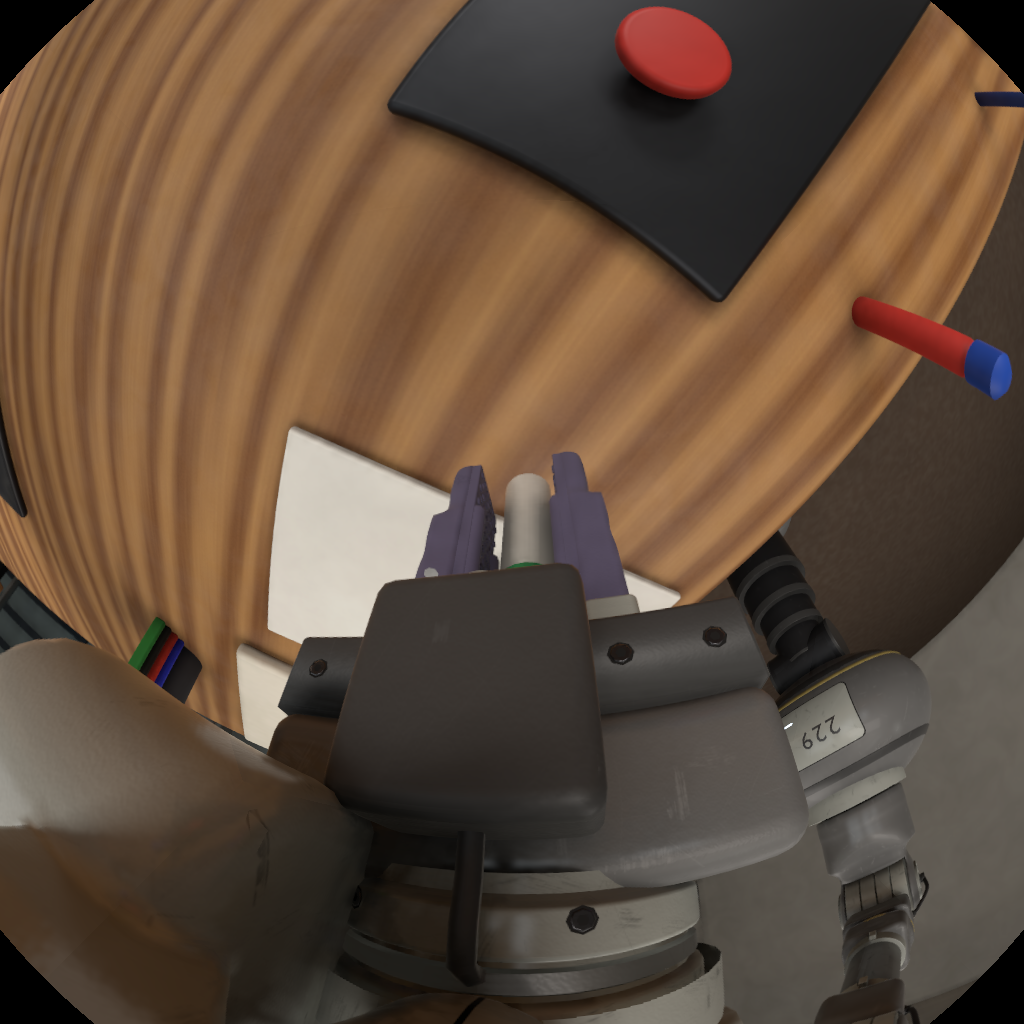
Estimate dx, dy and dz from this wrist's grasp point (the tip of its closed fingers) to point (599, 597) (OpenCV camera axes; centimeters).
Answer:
(1.6, 2.9, -7.0)

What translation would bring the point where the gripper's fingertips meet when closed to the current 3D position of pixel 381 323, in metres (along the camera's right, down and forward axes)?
(-0.075, -0.093, 0.033)

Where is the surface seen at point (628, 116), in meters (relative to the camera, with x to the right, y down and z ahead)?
(0.054, -0.182, 0.112)

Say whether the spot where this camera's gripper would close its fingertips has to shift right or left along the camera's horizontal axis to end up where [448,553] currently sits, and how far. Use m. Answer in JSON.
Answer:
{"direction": "left", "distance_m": 0.022}

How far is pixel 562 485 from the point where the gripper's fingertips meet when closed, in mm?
31

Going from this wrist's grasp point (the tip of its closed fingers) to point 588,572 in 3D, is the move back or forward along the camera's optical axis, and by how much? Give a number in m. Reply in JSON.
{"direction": "back", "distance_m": 0.063}

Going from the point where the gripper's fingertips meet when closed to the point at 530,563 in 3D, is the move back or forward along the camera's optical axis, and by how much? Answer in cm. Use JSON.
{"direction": "back", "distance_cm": 3.3}

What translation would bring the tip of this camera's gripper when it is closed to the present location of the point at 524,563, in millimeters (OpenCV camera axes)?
(0, 26, -33)

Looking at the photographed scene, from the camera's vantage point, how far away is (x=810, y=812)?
1.093 feet

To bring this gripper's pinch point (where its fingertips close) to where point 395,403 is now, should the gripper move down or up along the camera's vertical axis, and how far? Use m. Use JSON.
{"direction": "up", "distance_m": 0.054}

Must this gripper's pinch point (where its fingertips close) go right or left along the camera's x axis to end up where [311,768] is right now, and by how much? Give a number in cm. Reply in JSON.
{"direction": "left", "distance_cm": 3.9}

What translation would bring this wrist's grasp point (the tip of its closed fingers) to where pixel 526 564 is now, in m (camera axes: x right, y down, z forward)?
(0.000, 0.026, -0.033)

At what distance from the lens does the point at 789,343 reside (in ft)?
0.61

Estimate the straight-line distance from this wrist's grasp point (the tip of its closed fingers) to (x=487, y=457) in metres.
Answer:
0.09

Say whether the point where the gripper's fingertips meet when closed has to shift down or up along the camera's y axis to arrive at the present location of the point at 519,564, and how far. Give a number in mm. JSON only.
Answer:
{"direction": "down", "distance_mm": 26}

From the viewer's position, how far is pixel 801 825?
3.3 centimetres

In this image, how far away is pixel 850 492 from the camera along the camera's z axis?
114.8cm
